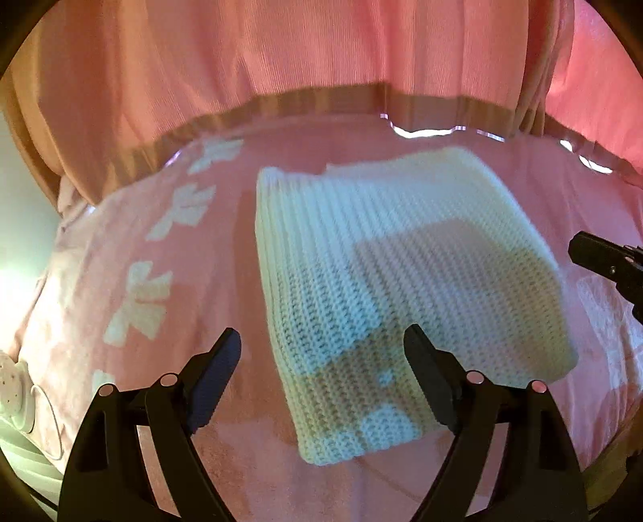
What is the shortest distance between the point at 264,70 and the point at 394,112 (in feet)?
0.75

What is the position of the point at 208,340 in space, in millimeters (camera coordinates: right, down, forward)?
(-93, 63, 183)

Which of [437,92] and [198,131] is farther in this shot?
[198,131]

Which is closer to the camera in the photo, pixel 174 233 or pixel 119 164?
pixel 174 233

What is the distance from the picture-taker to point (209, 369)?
0.08 m

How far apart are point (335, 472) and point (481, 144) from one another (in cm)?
49.8

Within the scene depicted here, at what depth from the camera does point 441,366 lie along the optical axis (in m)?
0.08

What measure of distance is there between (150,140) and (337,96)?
13.34 inches

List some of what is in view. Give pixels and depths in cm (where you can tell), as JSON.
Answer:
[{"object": "pink bedspread", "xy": [161, 256], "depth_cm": 24.7}, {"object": "pink curtain", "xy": [281, 60], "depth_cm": 29.2}, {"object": "white knitted garment", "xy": [385, 281]}]

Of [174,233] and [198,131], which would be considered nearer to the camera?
[174,233]

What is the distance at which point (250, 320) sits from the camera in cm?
19.2

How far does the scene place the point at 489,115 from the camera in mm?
331

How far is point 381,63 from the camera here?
11.94 inches

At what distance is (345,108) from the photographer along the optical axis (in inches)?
15.10

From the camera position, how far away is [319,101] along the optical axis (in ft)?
1.22

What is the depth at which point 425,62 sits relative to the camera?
0.26 m

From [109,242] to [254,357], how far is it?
1.002ft

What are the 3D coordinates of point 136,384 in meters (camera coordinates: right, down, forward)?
(-0.167, 0.109, 0.158)
